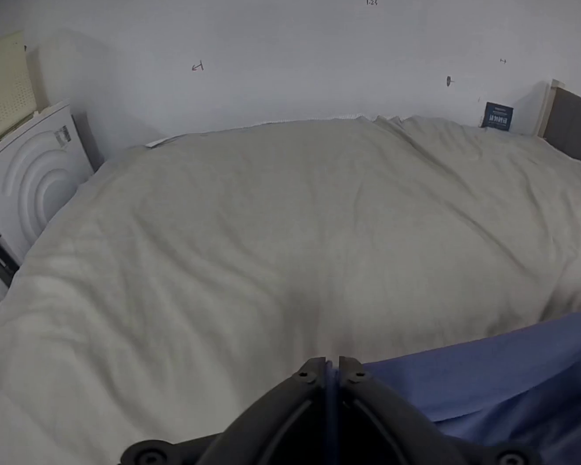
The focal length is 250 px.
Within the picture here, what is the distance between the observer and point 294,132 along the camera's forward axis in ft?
2.380

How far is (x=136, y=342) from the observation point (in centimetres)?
26.5

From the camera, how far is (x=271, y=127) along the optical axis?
78.9 cm

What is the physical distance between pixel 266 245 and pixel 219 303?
112mm

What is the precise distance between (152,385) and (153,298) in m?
0.124

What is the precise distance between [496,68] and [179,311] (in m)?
1.343

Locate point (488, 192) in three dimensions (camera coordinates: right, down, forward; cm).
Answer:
(41.4, -9.3, 41.6)

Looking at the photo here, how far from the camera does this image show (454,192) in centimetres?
42.5

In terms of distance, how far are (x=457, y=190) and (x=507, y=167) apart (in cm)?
27.9

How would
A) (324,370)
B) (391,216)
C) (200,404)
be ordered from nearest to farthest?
(324,370)
(200,404)
(391,216)

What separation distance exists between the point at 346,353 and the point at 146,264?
1.077ft

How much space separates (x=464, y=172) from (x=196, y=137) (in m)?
0.827

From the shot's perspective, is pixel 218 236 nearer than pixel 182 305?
No

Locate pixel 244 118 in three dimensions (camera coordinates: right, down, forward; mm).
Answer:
(-193, -452, 939)

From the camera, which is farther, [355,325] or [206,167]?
[206,167]

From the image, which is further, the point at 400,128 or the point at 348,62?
the point at 348,62

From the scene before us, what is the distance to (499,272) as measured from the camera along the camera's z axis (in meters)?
0.274

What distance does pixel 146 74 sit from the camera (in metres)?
0.801

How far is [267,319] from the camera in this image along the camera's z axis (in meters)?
0.278

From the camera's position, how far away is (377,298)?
11.03 inches

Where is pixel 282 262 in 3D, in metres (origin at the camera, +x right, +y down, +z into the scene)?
(-0.011, 0.041, 0.339)

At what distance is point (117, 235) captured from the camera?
439 millimetres

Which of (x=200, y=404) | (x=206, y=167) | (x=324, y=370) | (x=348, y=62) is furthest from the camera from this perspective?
(x=348, y=62)
